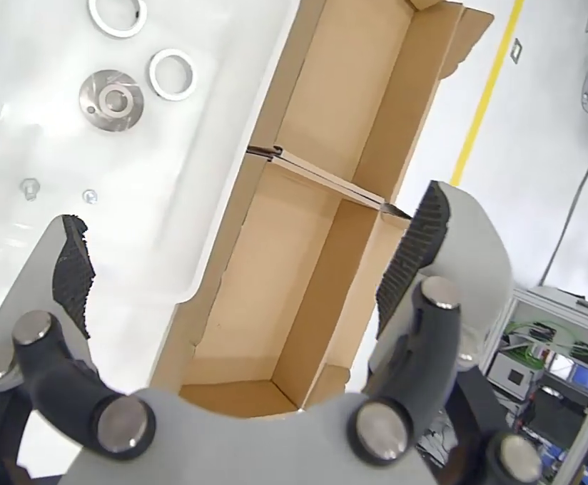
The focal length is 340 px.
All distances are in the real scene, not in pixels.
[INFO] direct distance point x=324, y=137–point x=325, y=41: 12.3 cm.
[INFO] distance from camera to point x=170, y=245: 38.4 cm.
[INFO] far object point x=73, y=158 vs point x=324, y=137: Point x=324, y=137.
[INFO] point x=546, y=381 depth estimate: 287.1 cm.
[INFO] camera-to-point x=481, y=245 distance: 9.3 cm.
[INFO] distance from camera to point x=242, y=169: 37.0 cm.
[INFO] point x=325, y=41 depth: 41.2 cm.
